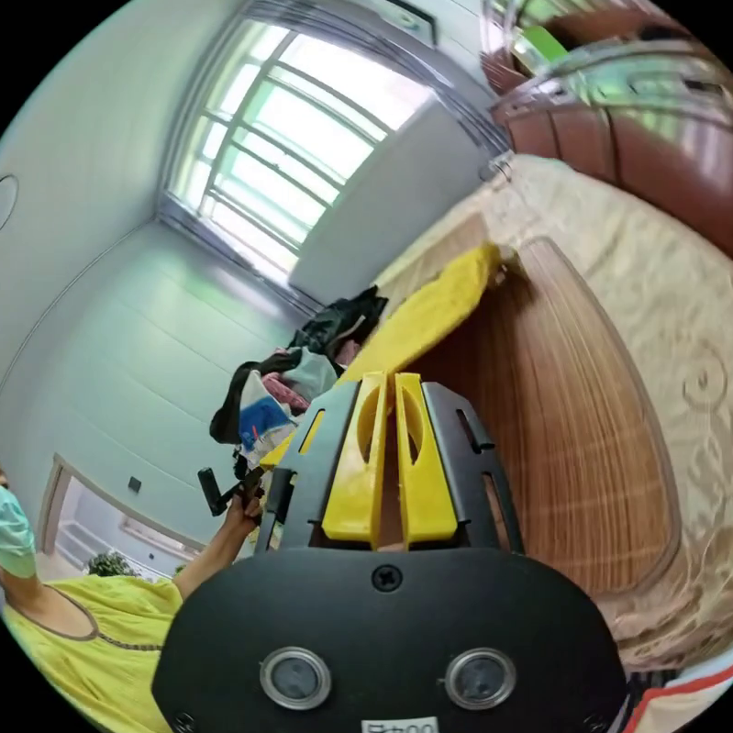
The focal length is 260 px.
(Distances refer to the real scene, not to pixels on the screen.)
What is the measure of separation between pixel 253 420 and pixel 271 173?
2789 millimetres

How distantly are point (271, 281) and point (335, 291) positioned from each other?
930mm

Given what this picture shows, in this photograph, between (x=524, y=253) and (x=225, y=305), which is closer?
(x=524, y=253)

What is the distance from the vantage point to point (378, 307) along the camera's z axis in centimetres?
154.3

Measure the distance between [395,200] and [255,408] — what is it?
227.4cm

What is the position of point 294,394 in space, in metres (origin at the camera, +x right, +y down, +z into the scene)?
(-0.360, 0.134, 1.267)

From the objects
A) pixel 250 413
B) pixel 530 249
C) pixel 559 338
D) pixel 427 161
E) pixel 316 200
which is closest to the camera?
pixel 559 338

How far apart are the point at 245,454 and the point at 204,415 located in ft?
5.890

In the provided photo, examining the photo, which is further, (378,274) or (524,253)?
(378,274)

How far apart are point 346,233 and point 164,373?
2.530 meters

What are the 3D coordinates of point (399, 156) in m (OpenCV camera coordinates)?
(0.252, -1.956, 1.944)

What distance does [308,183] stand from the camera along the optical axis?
239.7cm

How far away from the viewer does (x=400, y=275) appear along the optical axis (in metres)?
1.662

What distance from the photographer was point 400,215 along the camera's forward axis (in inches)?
92.66

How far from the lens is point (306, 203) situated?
261.3 cm

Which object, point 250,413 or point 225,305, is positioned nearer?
point 250,413

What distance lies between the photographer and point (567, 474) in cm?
29.1

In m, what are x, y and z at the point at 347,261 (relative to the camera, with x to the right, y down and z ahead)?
(-0.241, -1.227, 2.915)

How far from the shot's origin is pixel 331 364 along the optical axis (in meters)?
1.261

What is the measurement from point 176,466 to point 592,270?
3.296 meters

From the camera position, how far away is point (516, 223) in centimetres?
82.7

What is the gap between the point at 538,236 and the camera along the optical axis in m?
0.666

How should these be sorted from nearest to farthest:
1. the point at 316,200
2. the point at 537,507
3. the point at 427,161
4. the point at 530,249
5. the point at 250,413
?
the point at 537,507 → the point at 530,249 → the point at 250,413 → the point at 427,161 → the point at 316,200
